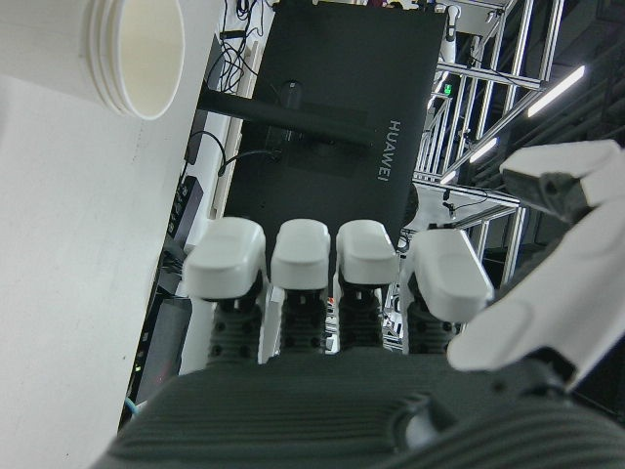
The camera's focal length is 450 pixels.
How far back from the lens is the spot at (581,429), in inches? 2.9 in
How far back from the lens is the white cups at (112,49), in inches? 8.8 in
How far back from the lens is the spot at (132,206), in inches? 20.9 in
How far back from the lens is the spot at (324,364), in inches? 4.5 in
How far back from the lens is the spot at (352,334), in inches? 6.5 in
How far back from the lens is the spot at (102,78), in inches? 9.2 in
